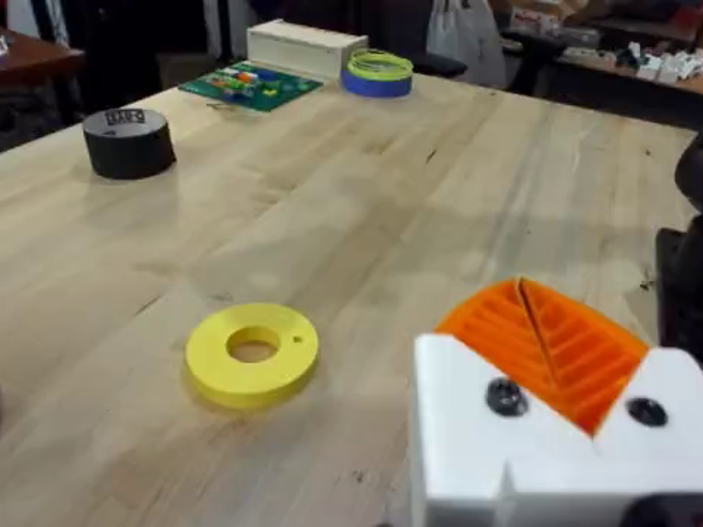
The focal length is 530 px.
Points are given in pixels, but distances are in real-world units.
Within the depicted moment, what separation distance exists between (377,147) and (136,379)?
442mm

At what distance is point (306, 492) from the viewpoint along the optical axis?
301 millimetres

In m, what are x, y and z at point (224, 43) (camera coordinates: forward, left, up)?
(2.748, 0.632, 1.108)

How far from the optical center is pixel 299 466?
315 mm

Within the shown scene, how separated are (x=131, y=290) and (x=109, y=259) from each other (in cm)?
5.0

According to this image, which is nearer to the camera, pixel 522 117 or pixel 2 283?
pixel 2 283

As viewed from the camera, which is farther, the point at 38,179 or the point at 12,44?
the point at 12,44

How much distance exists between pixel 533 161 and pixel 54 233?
55.0cm

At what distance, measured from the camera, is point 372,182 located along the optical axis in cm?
61.6

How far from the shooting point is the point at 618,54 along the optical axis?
161.7 centimetres

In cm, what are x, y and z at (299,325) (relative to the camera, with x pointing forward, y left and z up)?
(39.0, 3.7, -4.5)

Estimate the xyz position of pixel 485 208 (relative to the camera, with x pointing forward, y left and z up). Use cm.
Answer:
(57.9, -14.8, 6.0)

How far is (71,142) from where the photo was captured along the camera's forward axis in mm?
650

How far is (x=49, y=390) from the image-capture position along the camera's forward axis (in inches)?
13.97

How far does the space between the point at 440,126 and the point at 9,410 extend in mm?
619

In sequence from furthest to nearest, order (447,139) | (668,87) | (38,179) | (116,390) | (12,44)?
(668,87), (12,44), (447,139), (38,179), (116,390)

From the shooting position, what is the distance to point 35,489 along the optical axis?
29.9 centimetres

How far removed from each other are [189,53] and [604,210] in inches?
92.21

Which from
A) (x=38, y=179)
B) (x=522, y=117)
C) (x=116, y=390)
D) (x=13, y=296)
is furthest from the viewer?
(x=522, y=117)

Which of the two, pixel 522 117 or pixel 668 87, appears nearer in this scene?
pixel 522 117

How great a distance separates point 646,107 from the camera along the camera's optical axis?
65.72 inches

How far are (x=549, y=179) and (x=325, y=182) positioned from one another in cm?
27.9

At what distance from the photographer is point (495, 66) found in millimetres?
1637
